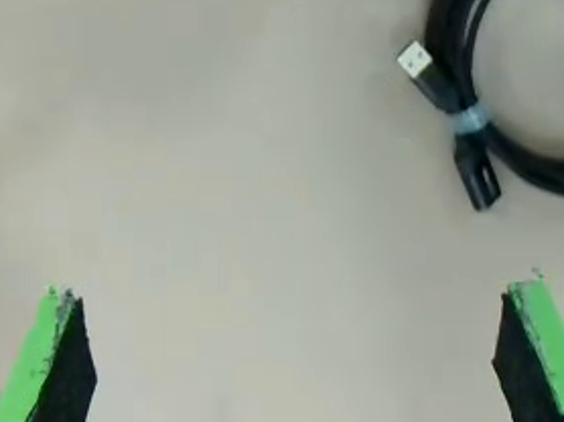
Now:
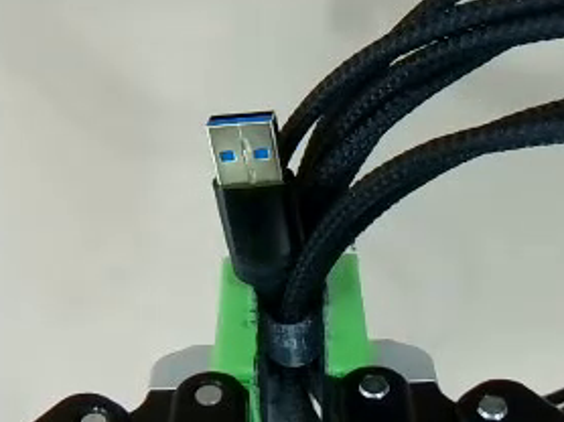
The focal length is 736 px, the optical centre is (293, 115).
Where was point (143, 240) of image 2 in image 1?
[247, 223]
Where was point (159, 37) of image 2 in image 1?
[280, 27]
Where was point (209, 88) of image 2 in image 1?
[322, 72]
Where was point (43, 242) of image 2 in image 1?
[142, 235]
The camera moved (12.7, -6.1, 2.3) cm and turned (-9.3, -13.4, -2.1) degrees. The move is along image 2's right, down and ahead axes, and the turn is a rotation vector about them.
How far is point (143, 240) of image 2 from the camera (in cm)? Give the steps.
Match in image 1: (247, 223)
Lens distortion: small
Corrected for the turn = (247, 223) rotated by (9.3, 13.4, 2.1) degrees = (419, 104)
Disparity in x = 419 − 143 = 276 px
Pixels from centre = 419 − 293 = 126 px
Depth = (focal length × move right − pixels from centre × move ahead) ÷ disparity = (736 × 12.7 − 126 × 2.3) ÷ 276 = (9347.2 − 289.8) ÷ 276 = 9057.4 ÷ 276 = 32.8 cm
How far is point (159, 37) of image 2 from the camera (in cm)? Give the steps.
Match in image 1: (280, 27)
Lens distortion: small
Corrected for the turn = (280, 27) rotated by (9.3, 13.4, 2.1) degrees = (463, -99)
Disparity in x = 463 − 159 = 304 px
Pixels from centre = 463 − 293 = 170 px
Depth = (focal length × move right − pixels from centre × move ahead) ÷ disparity = (736 × 12.7 − 170 × 2.3) ÷ 304 = (9347.2 − 391) ÷ 304 = 8956.2 ÷ 304 = 29.5 cm
